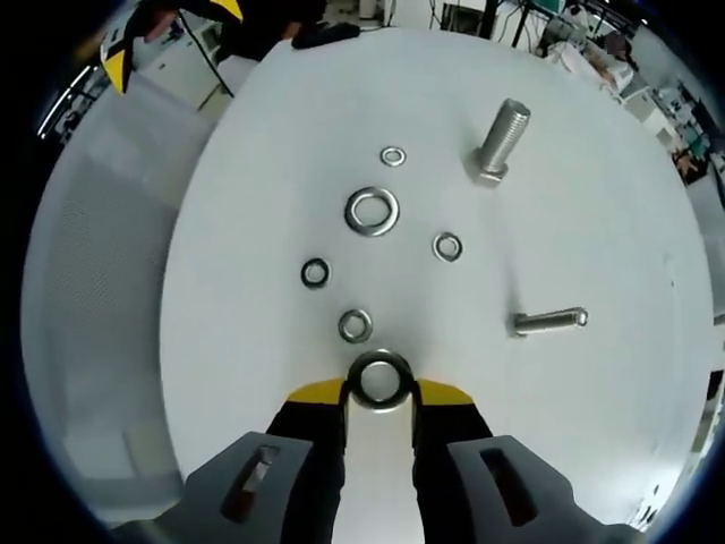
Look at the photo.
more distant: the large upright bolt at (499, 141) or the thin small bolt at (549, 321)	large upright bolt
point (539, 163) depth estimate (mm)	157
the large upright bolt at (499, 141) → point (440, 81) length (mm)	150
